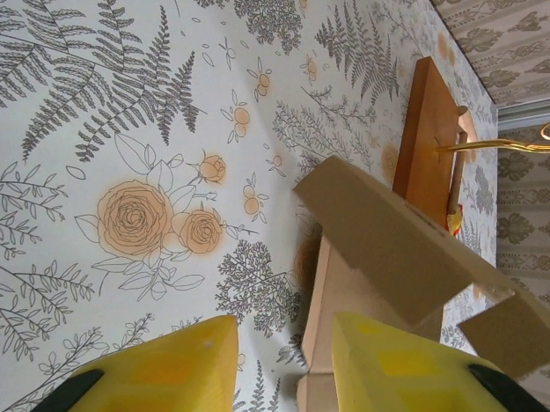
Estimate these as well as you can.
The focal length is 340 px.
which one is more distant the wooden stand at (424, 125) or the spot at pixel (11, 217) the wooden stand at (424, 125)
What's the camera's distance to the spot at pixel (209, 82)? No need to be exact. 0.22 m
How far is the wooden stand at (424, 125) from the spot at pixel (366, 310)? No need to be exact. 0.23 m
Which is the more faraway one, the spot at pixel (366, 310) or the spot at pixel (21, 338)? the spot at pixel (366, 310)
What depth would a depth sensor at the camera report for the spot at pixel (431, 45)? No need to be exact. 0.48 m
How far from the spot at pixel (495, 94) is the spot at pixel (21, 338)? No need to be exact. 0.87 m
